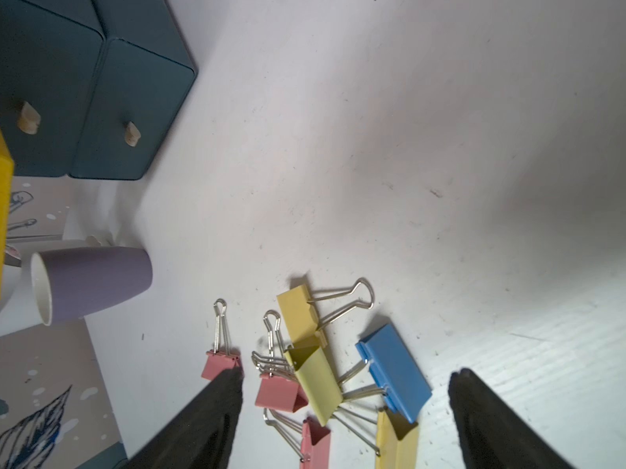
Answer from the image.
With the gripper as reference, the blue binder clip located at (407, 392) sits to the right.
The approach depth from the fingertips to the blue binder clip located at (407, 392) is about 4 centimeters.
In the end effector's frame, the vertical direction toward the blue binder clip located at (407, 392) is down.
